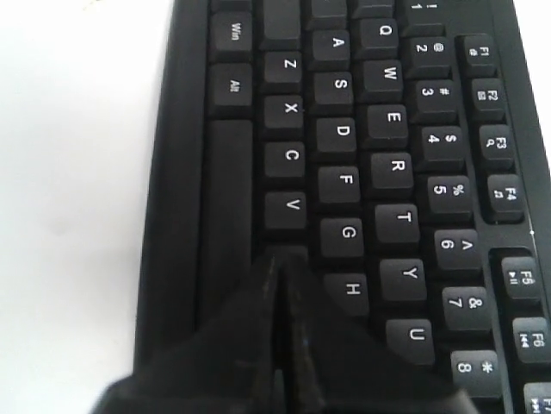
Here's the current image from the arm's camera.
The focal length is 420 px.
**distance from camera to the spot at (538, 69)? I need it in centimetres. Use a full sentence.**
From where the picture was taken, the spot at (538, 69) is about 18.0 centimetres away.

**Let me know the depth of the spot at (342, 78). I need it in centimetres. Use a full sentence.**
The spot at (342, 78) appears at a camera distance of 16.4 centimetres.

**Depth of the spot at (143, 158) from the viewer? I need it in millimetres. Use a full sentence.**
The spot at (143, 158) sits 173 millimetres from the camera.

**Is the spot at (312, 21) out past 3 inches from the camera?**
Yes.

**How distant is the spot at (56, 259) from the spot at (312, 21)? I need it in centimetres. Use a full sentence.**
The spot at (56, 259) lies at a distance from the spot at (312, 21) of about 13.7 centimetres.

